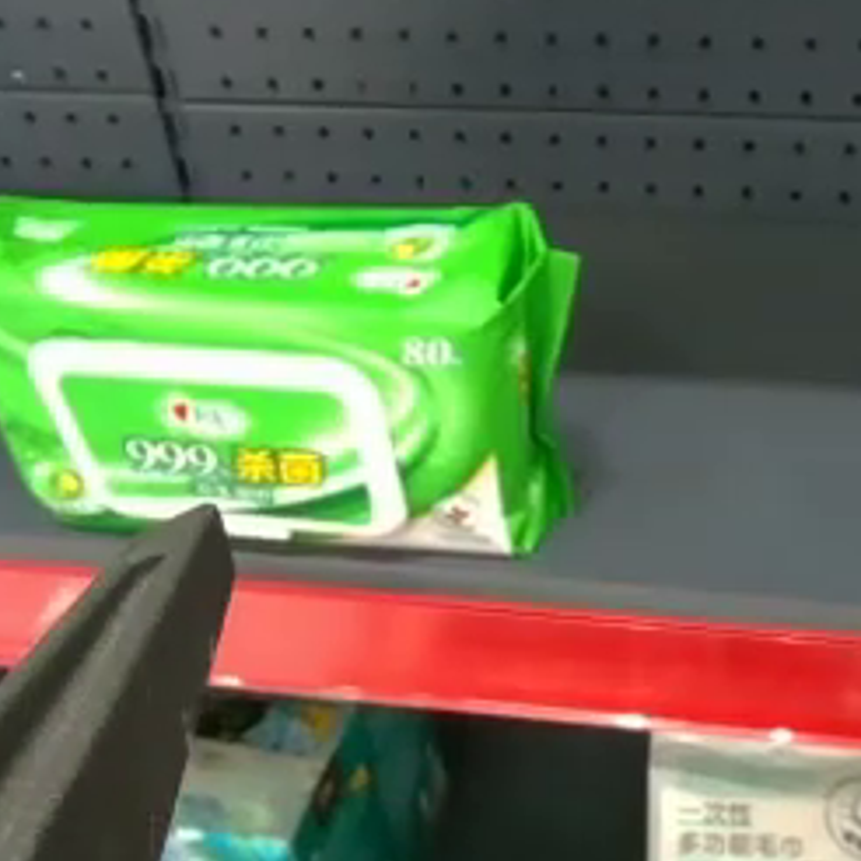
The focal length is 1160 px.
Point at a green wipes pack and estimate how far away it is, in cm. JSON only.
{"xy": [250, 372], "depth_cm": 34.6}
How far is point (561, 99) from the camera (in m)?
0.57
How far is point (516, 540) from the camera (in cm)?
39.6
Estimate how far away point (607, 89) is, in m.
0.57
